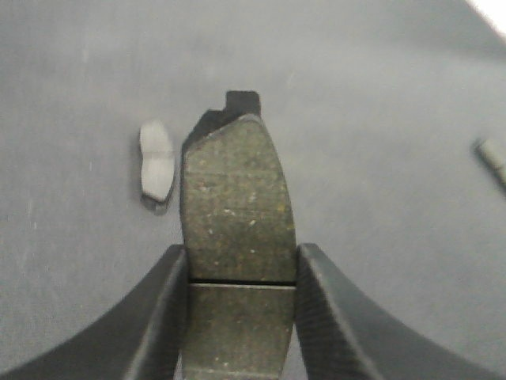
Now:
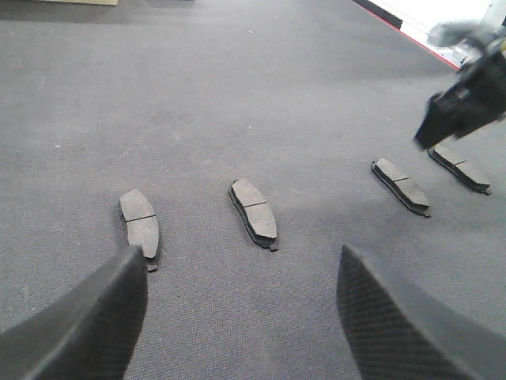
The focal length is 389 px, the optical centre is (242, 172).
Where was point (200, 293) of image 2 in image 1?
hidden
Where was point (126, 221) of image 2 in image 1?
[143, 152]
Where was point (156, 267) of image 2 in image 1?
[164, 209]
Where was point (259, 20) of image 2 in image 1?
out of view
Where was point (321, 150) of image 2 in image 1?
[361, 118]
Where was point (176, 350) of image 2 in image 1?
hidden
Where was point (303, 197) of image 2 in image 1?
[330, 166]
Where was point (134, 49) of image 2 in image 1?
out of view
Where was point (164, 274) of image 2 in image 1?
[170, 217]
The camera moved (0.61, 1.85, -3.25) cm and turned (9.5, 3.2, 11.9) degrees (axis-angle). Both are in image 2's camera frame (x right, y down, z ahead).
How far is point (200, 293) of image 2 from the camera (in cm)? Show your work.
Match in image 1: hidden, so can't triangulate
Depth by eye ≈ 38.5 cm
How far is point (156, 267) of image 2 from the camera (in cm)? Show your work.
Match in image 1: (164, 209)
Lens distortion: small
With the camera's turn undone = (164, 209) rotated by (-9.5, -3.2, -11.9) degrees = (155, 295)
Disparity in y = 295 - 267 = 28 px
Pixels from centre = 295 - 172 = 123 px
Depth = (focal length · move down - pixels from centre · move ahead) / disparity = (389 · 1.85 - 123 · (-3.25)) / 28 = (719.65 - (-399.75)) / 28 = 1119.4 / 28 = 40.0 cm
